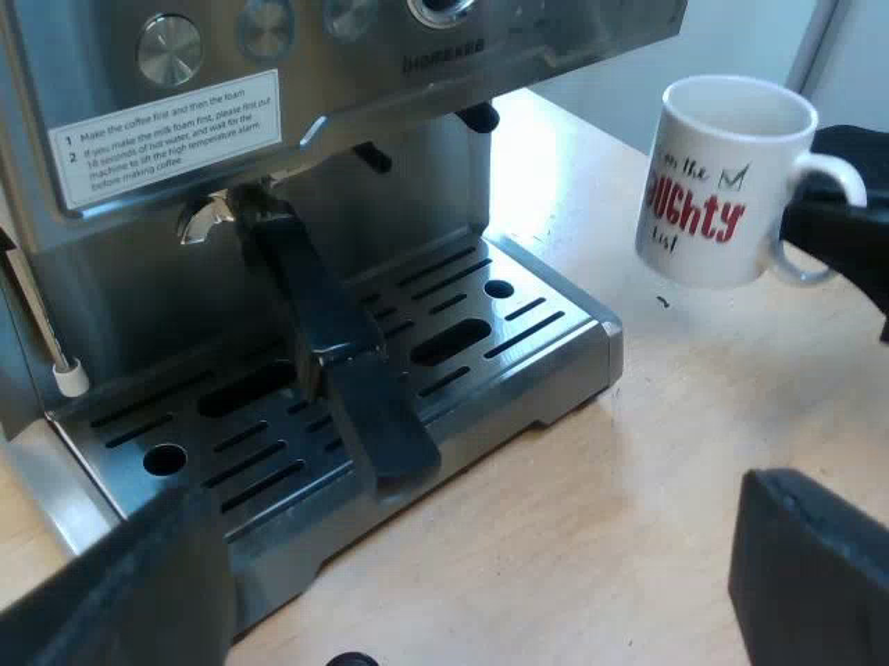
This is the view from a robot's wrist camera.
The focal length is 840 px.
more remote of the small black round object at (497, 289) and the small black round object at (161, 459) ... The small black round object at (497, 289)
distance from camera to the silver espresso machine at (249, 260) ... 11.8 in
